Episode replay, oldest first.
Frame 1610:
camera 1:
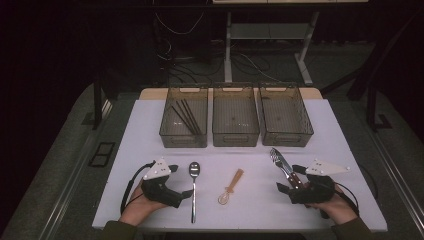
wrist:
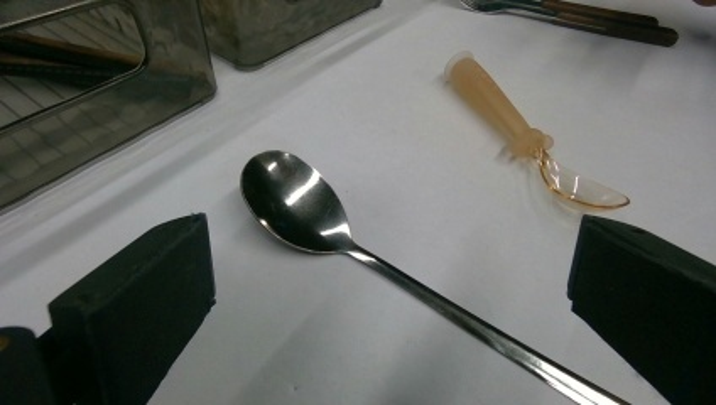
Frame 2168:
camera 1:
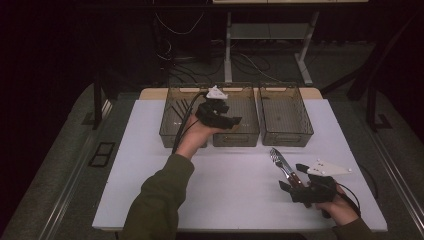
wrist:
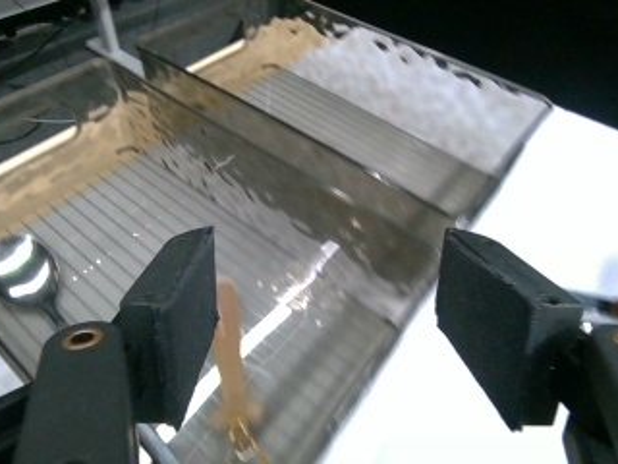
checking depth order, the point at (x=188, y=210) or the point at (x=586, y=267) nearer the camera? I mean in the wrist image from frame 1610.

The point at (x=586, y=267), I think.

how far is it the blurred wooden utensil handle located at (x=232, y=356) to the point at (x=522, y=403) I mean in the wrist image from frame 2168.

Looks like 17.6cm.

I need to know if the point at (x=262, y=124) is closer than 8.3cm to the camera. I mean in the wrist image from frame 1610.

No.

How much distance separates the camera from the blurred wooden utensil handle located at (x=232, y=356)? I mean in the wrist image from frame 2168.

Close to 22.6cm.

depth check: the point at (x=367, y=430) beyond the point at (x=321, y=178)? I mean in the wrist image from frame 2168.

No.

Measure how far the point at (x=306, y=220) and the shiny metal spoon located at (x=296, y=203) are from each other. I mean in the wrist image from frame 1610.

roughly 0.8cm

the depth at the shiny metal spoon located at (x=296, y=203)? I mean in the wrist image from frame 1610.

Somewhere near 14.8cm.

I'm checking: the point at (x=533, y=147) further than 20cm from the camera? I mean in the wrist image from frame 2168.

Yes.

